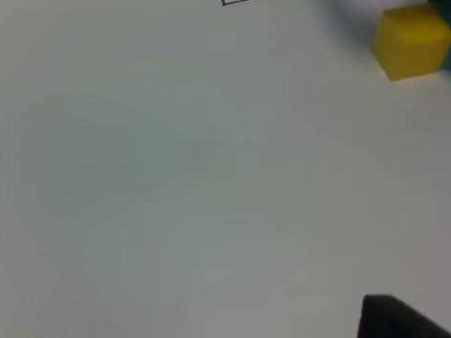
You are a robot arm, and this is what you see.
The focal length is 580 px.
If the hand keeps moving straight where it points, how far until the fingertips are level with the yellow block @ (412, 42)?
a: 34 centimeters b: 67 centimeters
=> a
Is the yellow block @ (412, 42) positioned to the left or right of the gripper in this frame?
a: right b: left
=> a
